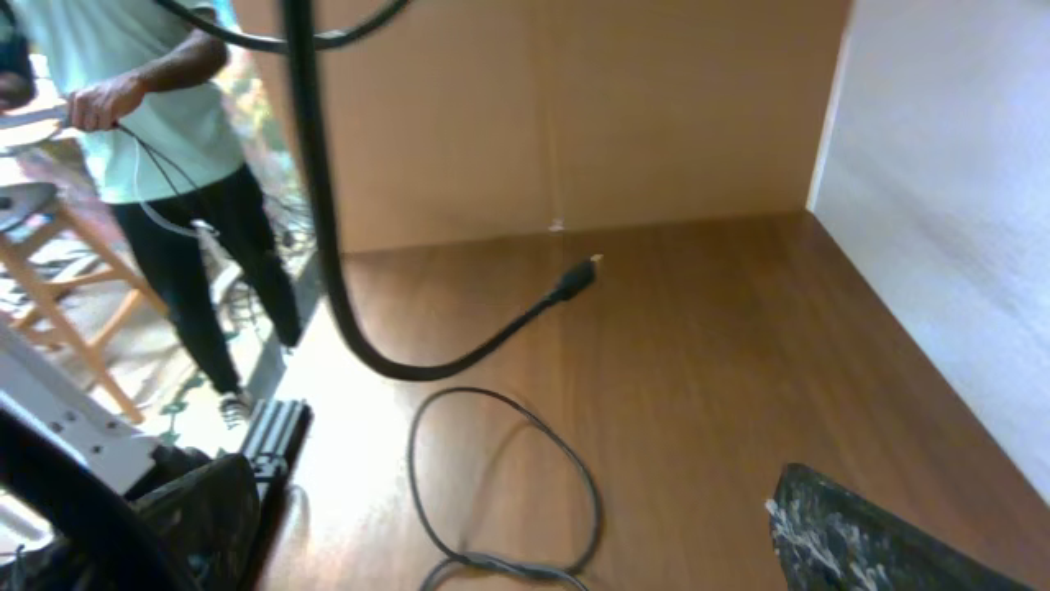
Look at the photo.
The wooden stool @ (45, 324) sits 204.5 centimetres from the camera.
